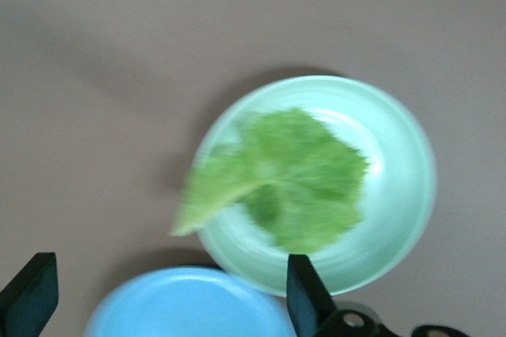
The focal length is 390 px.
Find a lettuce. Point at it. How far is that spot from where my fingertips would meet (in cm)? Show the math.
Where the fingertips would meet: at (172, 276), depth ≈ 16.4 cm
Lettuce: at (295, 177), depth ≈ 33.0 cm
Ahead = object depth - fingertip depth = 33.0 - 16.4 = 16.6 cm
Right of the fingertips ≈ 9.4 cm
Down from the fingertips ≈ -2.1 cm
Distance = sqrt(ahead^2 + right^2 + down^2) = sqrt(16.6^2 + 9.4^2 + (-2.1)^2) = 19.2 cm
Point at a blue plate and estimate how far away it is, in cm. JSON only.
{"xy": [178, 316], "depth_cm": 37.8}
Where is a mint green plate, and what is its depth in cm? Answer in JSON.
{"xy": [360, 113], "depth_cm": 32.4}
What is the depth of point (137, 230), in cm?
36.9
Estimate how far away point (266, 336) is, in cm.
37.7
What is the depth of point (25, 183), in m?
0.361
